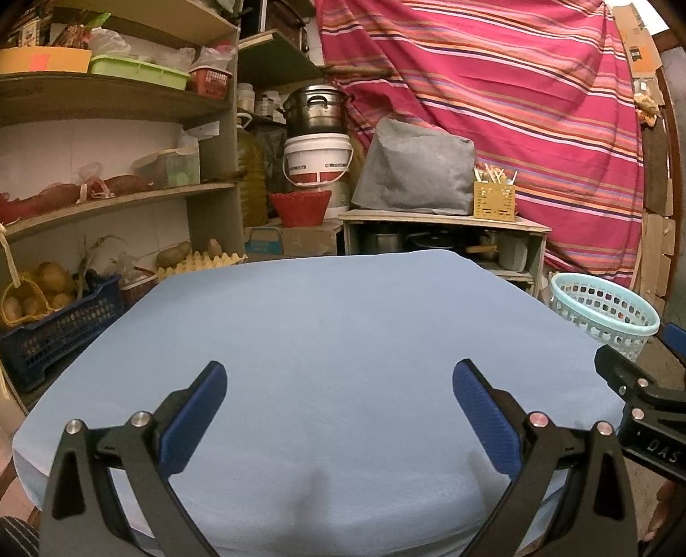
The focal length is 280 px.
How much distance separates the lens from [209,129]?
816 mm

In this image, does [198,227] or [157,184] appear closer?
[157,184]

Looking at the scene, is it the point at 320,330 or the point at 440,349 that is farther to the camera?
the point at 320,330

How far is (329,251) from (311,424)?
70.4cm

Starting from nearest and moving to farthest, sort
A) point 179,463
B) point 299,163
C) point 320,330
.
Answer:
point 179,463 < point 320,330 < point 299,163

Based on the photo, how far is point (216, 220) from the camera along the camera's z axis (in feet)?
3.063

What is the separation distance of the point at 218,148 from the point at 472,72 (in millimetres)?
1178

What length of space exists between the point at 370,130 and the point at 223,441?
1364 millimetres

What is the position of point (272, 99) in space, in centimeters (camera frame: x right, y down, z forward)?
(-34.8, -89.2, 113.6)

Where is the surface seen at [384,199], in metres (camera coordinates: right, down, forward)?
(0.169, -0.322, 1.091)

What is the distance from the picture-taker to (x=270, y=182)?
1221 millimetres

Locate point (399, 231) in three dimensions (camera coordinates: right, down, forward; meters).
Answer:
(0.223, -0.185, 1.054)

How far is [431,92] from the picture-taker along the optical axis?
3.363 feet

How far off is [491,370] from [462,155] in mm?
867

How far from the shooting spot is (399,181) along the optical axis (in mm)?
985

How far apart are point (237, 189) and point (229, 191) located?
3.1cm

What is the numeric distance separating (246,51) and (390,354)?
3.812 ft

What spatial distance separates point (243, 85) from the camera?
3.325ft

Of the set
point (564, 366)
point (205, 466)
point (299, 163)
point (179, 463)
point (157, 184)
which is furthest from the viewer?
point (299, 163)

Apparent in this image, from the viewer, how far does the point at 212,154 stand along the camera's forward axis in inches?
33.35

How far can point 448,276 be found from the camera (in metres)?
0.502

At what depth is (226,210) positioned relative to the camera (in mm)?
910
